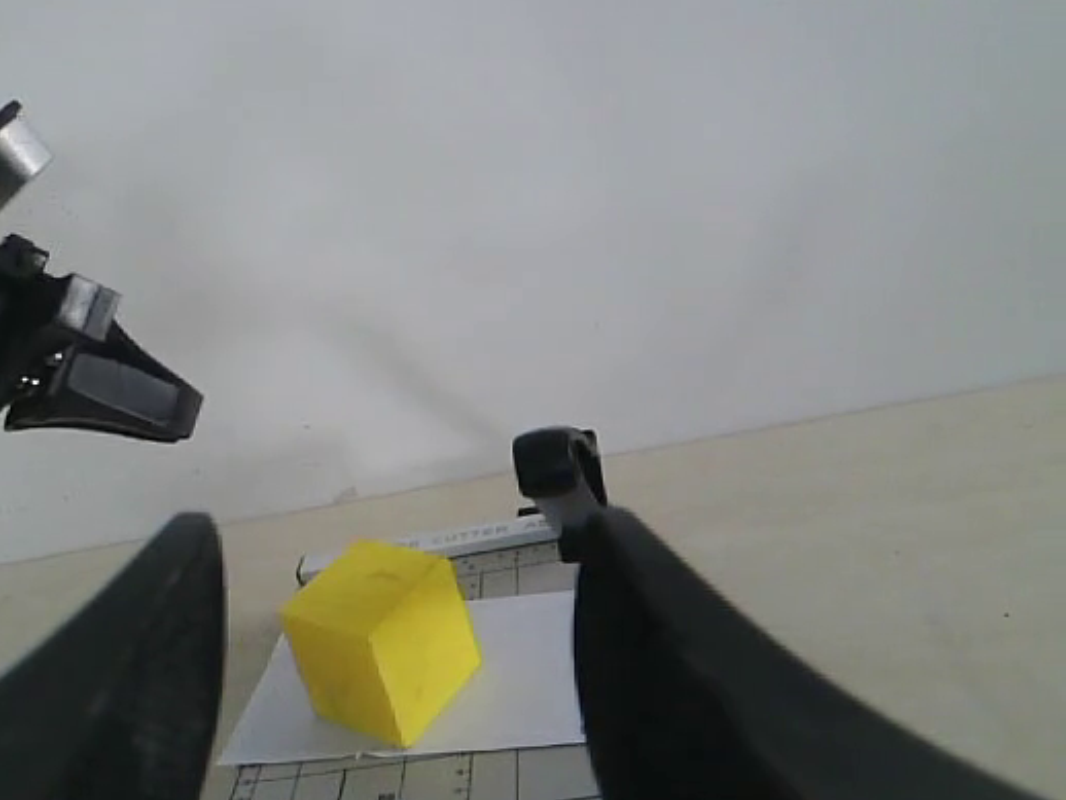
What's the cube at (x=381, y=640)'s width?
(A) 8.3 inches (B) 5.2 inches (C) 13.1 inches (D) 3.3 inches
D
Q: distance between the cube at (x=381, y=640) and the paper at (x=519, y=702)?
(A) 1.4 inches (B) 3.0 inches (C) 0.6 inches
B
Depth reading at the cube at (x=381, y=640)?
(A) 17.5 inches (B) 3.8 inches (C) 8.1 inches
A
